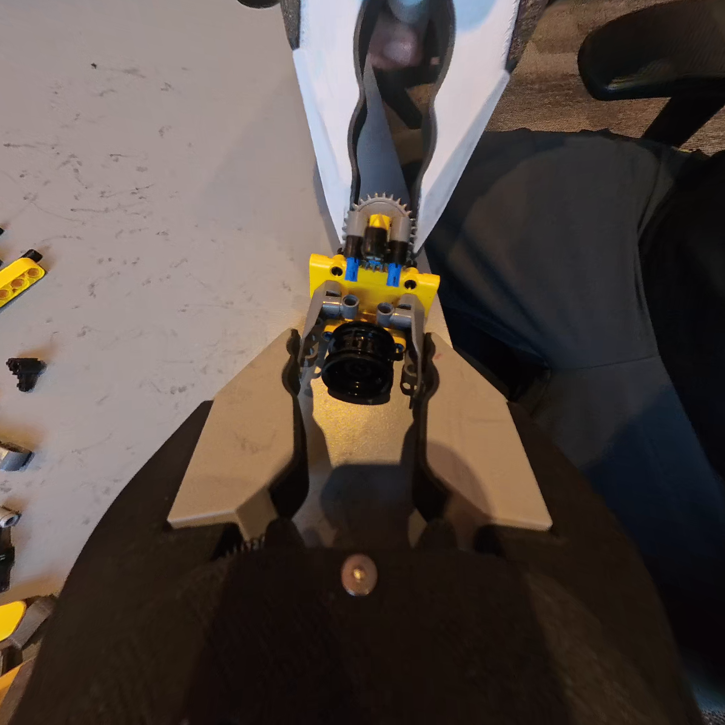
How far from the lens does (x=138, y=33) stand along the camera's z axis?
196 millimetres

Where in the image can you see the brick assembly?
(370, 310)

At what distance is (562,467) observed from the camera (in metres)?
0.072

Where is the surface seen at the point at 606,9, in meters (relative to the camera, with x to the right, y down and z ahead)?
(0.988, -1.426, 1.229)

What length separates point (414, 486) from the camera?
0.259 ft

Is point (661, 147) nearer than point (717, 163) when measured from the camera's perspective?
No

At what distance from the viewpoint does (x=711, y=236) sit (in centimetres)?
21.4

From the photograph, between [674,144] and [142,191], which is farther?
[674,144]

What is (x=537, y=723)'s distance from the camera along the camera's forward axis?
3.7 cm

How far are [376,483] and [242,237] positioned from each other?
0.145 meters

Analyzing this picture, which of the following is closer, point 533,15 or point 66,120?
point 533,15

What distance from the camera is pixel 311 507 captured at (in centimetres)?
13.5

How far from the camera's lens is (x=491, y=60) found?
0.099 m

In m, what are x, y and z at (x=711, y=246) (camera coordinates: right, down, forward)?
(0.244, -0.081, 0.213)

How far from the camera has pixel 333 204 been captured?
123 millimetres

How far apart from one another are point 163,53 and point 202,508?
10.97 inches

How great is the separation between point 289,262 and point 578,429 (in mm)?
264
